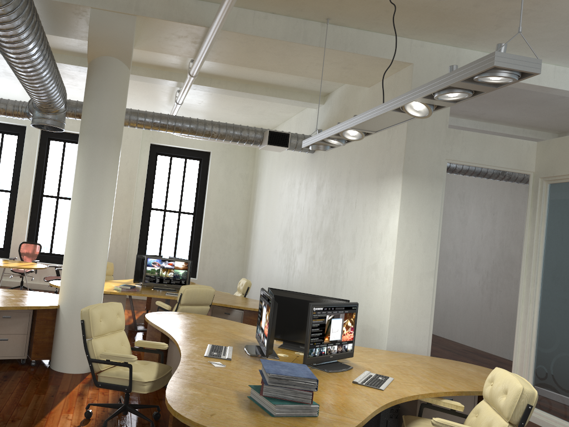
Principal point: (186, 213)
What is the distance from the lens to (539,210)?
613 cm

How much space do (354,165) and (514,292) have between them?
17.7 feet

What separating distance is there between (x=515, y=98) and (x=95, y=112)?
21.5 ft

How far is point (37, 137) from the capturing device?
1213cm

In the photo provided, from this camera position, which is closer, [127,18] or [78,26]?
[127,18]

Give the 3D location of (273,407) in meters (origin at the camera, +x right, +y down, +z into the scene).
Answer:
(0.51, 1.14, 2.88)

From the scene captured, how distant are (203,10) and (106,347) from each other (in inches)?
153

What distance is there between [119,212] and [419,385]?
8993 mm

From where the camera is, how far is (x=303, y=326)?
480 cm

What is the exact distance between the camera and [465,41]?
5972 millimetres

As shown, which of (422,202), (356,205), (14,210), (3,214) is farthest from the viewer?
(3,214)

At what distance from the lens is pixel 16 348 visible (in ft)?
18.8

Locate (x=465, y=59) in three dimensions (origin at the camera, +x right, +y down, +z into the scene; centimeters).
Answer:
(349, -192, 615)

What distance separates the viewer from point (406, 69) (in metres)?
6.19

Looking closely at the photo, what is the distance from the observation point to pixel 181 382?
130 inches

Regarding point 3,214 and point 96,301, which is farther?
point 3,214

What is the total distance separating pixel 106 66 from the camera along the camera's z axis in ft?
19.0

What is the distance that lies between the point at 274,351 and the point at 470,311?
337 inches

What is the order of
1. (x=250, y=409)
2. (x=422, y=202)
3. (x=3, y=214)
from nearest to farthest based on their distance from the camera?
(x=250, y=409)
(x=422, y=202)
(x=3, y=214)

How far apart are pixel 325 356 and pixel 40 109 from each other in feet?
17.7

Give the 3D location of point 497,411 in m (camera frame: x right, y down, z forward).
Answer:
(2.18, 1.39, 3.46)

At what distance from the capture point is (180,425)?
3.09 metres

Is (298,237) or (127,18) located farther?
(298,237)
